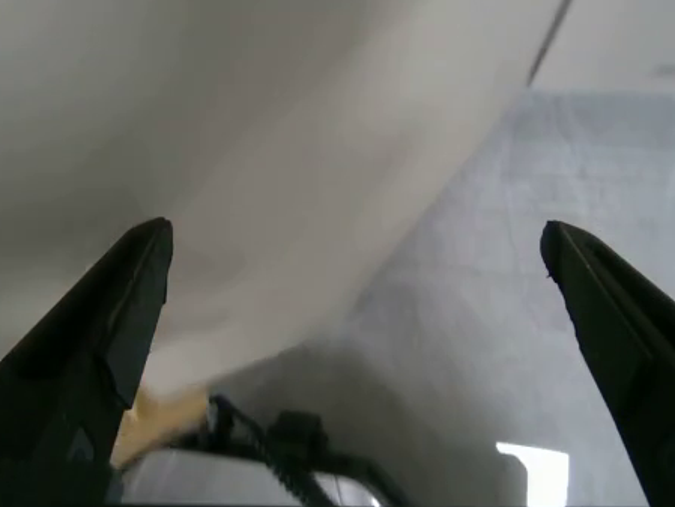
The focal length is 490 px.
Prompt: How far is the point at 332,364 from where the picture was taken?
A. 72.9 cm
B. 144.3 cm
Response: A

